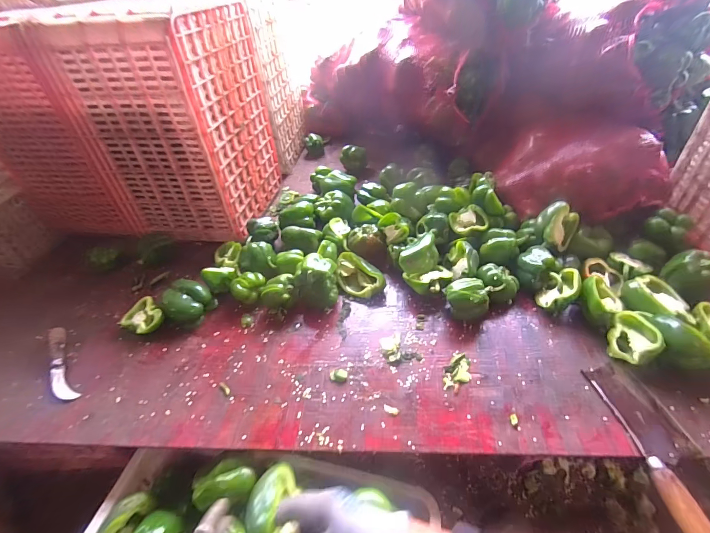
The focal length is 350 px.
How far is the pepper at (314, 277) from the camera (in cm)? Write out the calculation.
Edges: (316, 252), (316, 308)
Actual size across the view ~ 11.8 cm
Apparent size = 308 - 252 = 56 px
Depth = focal length * actual size / apparent size = 350 * 11.8 / 56 = 73.8 cm
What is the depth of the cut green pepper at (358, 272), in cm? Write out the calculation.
Edges: (336, 276), (384, 276)
Actual size across the view ~ 10.5 cm
Apparent size = 384 - 336 = 48 px
Depth = focal length * actual size / apparent size = 350 * 10.5 / 48 = 76.6 cm
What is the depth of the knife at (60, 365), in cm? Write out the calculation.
Edges: (50, 328), (68, 401)
Actual size across the view ~ 14.2 cm
Apparent size = sqrt((68 - 50)**2 + (401 - 328)**2) = 75 px
Depth = focal length * actual size / apparent size = 350 * 14.2 / 75 = 66.3 cm
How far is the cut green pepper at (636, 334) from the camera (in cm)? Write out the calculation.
Edges: (606, 337), (663, 338)
Actual size across the view ~ 9.8 cm
Apparent size = sqrt((663 - 606)**2 + (338 - 337)**2) = 57 px
Depth = focal length * actual size / apparent size = 350 * 9.8 / 57 = 60.2 cm
